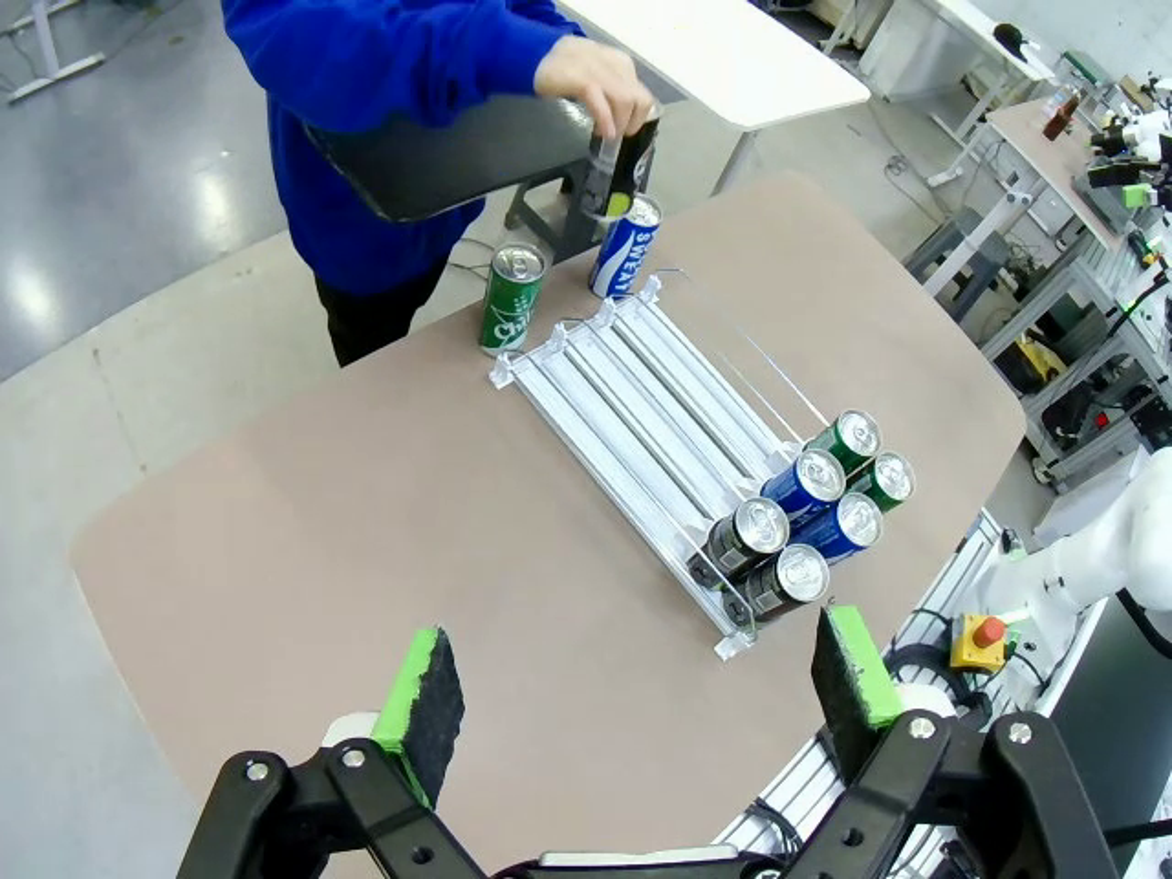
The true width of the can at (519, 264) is 0.049 m.
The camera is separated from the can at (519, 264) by 0.609 m.
